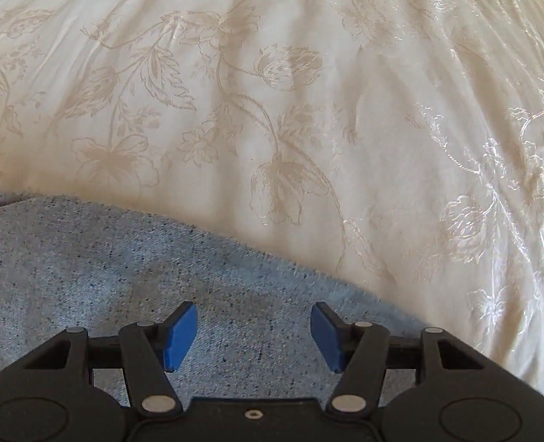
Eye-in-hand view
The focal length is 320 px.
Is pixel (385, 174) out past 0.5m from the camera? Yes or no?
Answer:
No
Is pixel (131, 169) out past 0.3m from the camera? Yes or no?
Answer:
No
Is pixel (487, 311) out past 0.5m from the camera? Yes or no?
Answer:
No
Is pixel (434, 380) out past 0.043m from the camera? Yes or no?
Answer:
Yes
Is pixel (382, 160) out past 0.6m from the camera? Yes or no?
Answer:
No
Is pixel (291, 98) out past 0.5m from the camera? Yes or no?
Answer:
No
